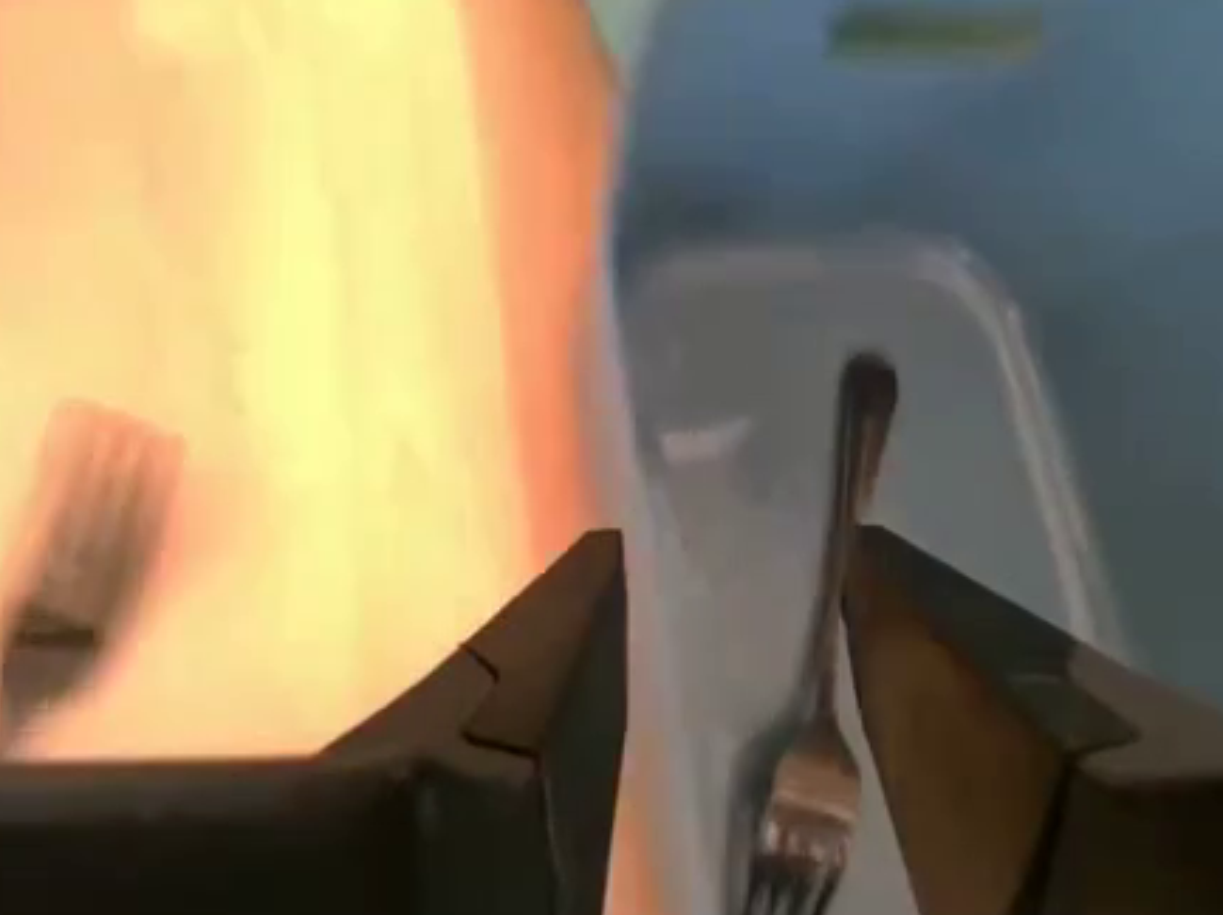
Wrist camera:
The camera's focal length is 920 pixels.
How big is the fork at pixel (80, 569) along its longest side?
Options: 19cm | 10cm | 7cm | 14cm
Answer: 7cm
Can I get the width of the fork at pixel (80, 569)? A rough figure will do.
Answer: 3cm
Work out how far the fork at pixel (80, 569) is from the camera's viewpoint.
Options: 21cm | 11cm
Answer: 21cm
